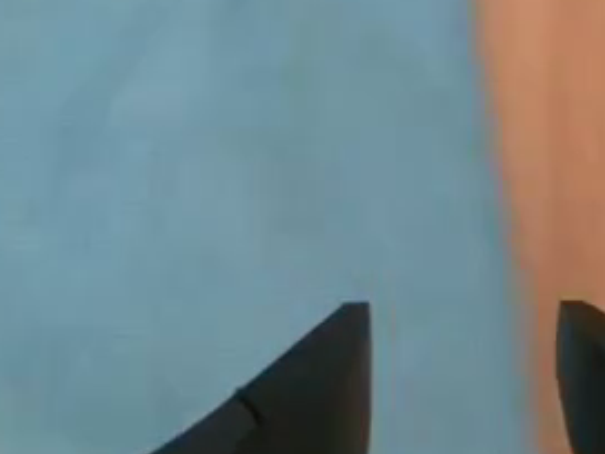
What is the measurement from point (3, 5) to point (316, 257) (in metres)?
0.108

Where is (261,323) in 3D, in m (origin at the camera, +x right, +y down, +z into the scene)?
(-0.009, 0.023, 0.176)

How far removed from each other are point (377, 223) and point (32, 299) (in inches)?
3.44

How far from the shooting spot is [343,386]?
7.9 centimetres

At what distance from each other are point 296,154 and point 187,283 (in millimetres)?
41

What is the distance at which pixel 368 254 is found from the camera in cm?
17.2

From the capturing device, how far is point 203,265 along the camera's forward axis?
0.180 metres

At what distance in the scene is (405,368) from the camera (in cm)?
16.8

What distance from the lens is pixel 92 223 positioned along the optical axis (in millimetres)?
187

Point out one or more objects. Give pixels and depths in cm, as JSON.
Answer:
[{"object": "blue towel", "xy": [65, 141], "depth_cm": 19.2}]

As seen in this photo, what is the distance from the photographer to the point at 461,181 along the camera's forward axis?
0.170 metres

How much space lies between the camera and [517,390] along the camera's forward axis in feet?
0.531

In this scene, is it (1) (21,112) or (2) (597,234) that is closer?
(2) (597,234)

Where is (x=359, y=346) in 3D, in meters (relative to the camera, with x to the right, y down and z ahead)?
(0.007, 0.015, 0.089)

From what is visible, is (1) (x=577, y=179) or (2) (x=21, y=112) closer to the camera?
(1) (x=577, y=179)

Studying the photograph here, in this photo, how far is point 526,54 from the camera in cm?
17.1

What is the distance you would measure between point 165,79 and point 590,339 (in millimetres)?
134
